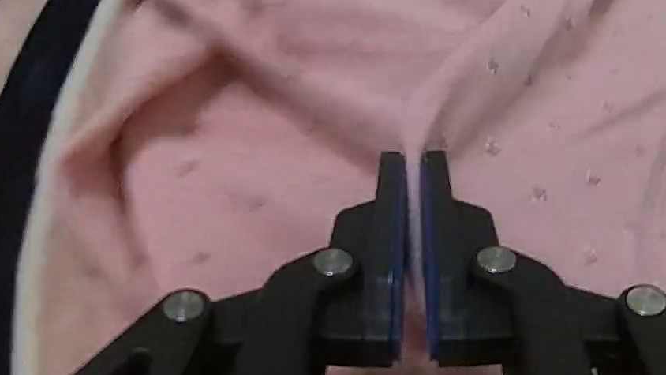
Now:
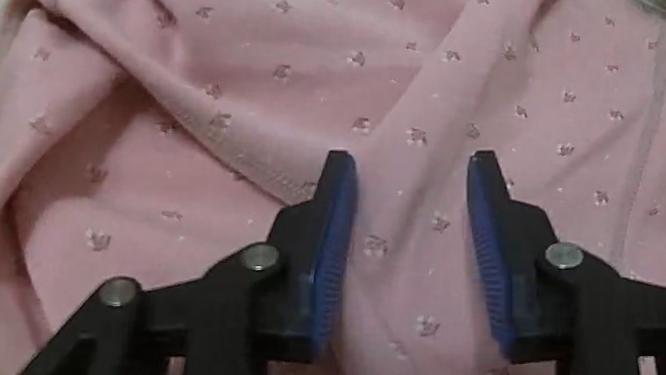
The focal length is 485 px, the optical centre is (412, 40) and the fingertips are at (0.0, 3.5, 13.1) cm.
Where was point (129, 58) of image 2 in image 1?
[224, 36]
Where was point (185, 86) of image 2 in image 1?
[271, 57]
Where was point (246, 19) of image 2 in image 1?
[322, 9]
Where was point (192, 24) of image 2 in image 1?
[277, 12]
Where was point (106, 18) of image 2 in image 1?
[204, 6]
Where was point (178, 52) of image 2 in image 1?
[265, 32]
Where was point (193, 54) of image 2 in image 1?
[278, 34]
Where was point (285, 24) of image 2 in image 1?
[355, 14]
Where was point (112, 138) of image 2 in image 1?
[208, 95]
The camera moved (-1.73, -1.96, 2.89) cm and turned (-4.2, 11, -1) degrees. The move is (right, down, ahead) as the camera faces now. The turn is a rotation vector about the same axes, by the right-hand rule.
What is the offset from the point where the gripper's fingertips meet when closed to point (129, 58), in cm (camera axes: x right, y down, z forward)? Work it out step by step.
Same point in image 1: (224, 36)
Lens distortion: noticeable, but triangulation still works here
Without the rotation = (224, 36) rotated by (4.2, -11, 1) degrees = (106, -6)
Shift in y = -6 - 58 = -64 px
Pixels from centre = -6 - 40 = -46 px
Depth = (focal length * move down - pixels from centre * move ahead) / shift = (485 * (-1.96) - (-46) * 2.89) / (-64) = (-950.6 - (-132.94)) / (-64) = -817.66 / (-64) = 12.8 cm
Right of the camera: about -8.5 cm
Down from the camera: about 0.6 cm
Offset = (right, down, depth) - fingertips = (-8.5, 0.6, 12.8) - (0.0, 3.5, 13.1) = (-8.5, -2.9, -0.3) cm
If I closed now, would that point be between the fingertips? no
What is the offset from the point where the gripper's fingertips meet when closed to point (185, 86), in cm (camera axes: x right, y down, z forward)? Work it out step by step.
Same point in image 1: (271, 57)
Lens distortion: noticeable, but triangulation still works here
Without the rotation = (271, 57) rotated by (4.2, -11, 1) degrees = (163, 18)
Shift in y = 18 - 86 = -68 px
Pixels from centre = 18 - 40 = -22 px
Depth = (focal length * move down - pixels from centre * move ahead) / shift = (485 * (-1.96) - (-22) * 2.89) / (-68) = (-950.6 - (-63.58)) / (-68) = -887.02 / (-68) = 13.0 cm
Right of the camera: about -6.6 cm
Down from the camera: about 1.3 cm
Offset = (right, down, depth) - fingertips = (-6.6, 1.3, 13.0) - (0.0, 3.5, 13.1) = (-6.6, -2.2, -0.1) cm
If I closed now, would that point be between the fingertips? no
